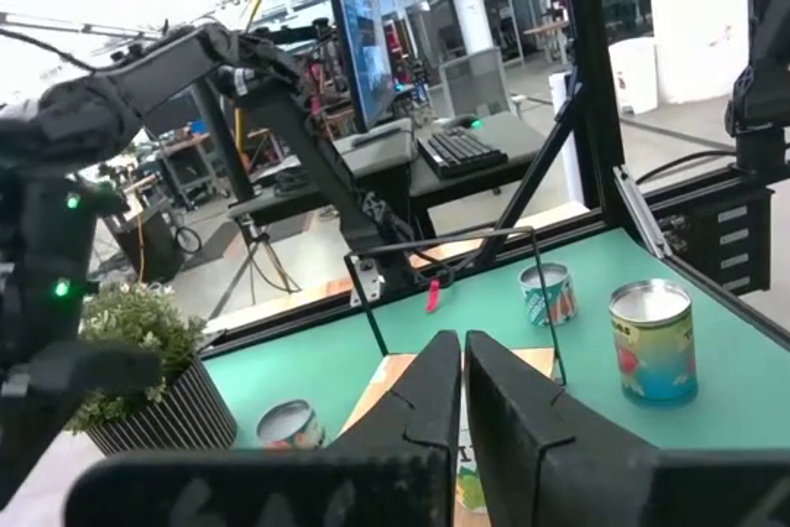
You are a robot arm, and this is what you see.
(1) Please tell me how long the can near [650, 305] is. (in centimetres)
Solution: It's 11.1 cm long.
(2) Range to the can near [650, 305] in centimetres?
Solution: I'd estimate 41.0 cm.
